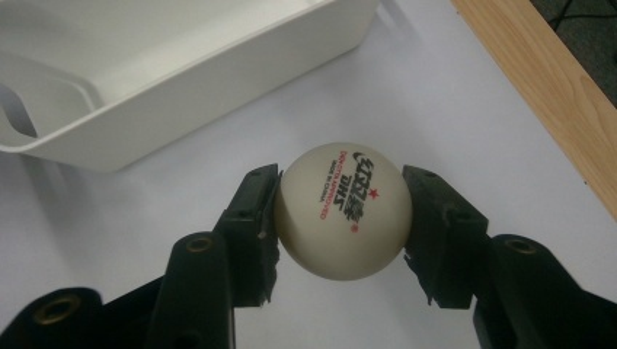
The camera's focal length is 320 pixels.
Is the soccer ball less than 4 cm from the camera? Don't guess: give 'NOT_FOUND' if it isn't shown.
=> NOT_FOUND
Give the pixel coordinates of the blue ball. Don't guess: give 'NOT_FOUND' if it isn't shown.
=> NOT_FOUND
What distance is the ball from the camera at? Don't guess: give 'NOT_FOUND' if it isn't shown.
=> 8.3 cm, roughly.
